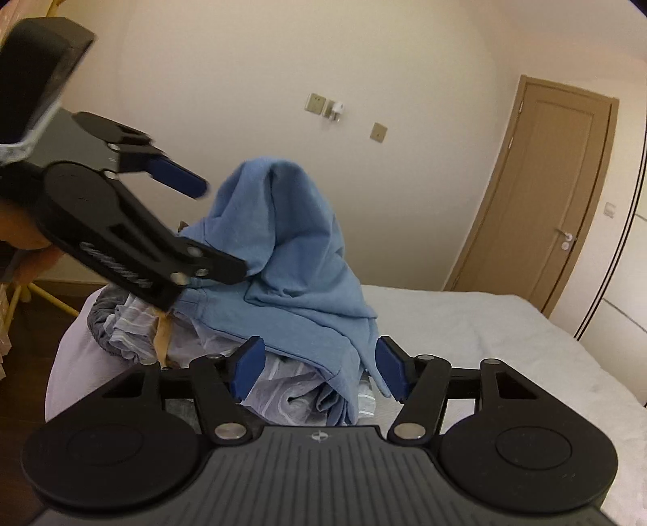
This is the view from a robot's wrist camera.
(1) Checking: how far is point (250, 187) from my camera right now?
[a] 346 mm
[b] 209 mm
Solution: b
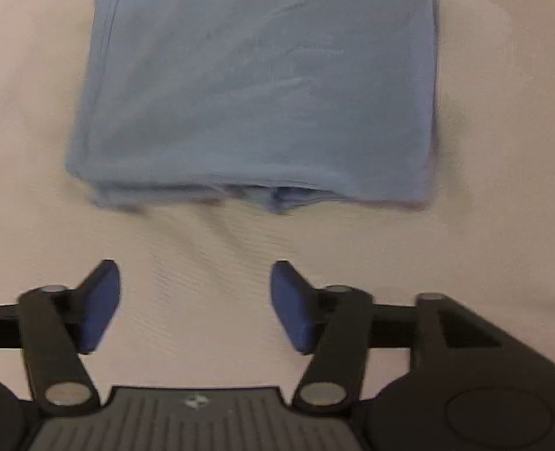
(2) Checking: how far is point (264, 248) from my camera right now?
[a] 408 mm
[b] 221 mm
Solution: b
